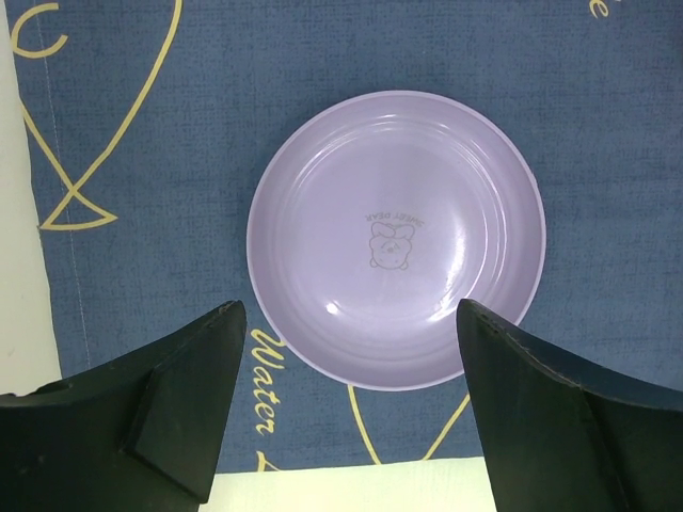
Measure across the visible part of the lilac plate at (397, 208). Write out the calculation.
Actual span ≈ 19.7 cm
Opposite edges: (283, 340), (505, 137)
Span in the image = √((505 - 283)² + (340 - 137)²) = 301 px
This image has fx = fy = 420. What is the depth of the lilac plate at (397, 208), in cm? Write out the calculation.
Depth = focal length · actual span / span in the image = 420 · 19.7 / 301 = 27.5 cm
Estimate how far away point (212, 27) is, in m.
0.270
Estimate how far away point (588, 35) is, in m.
0.287
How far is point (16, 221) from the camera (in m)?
0.280
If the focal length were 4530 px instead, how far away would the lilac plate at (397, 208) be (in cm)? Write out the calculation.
Depth = focal length · actual span / span in the image = 4530 · 19.7 / 301 = 296.5 cm
